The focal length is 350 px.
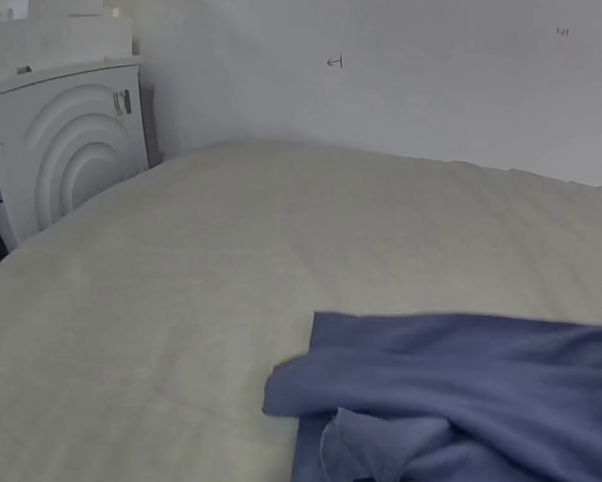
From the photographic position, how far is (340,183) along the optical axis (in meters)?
0.651

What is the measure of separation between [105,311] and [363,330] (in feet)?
0.874

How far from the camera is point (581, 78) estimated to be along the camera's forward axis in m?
0.784

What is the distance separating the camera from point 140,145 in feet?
3.559

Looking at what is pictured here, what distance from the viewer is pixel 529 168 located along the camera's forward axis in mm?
943

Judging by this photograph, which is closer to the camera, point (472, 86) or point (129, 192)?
point (129, 192)

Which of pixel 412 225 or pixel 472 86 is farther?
pixel 472 86

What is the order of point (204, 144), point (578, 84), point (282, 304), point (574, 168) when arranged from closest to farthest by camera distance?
point (282, 304) < point (578, 84) < point (574, 168) < point (204, 144)

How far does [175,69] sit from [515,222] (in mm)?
1149

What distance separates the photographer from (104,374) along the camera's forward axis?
257 mm

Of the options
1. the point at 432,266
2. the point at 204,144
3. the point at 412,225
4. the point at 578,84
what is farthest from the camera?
the point at 204,144

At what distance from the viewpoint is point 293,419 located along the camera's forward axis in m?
0.207

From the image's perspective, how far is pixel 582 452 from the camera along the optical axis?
124 mm

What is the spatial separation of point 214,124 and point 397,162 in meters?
0.652

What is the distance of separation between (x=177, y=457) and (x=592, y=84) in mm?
1280

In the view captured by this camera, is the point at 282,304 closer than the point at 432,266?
Yes

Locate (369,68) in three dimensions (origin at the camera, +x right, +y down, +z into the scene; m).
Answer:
(0.171, -0.517, 0.975)

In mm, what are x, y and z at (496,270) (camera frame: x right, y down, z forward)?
(217, 26, 354)

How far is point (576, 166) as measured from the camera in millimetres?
889

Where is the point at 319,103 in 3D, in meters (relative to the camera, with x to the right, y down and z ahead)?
(0.038, -0.423, 1.055)

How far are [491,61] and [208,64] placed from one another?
2.817ft

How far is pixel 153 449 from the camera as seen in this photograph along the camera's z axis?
19.3cm

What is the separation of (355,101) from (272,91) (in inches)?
10.15
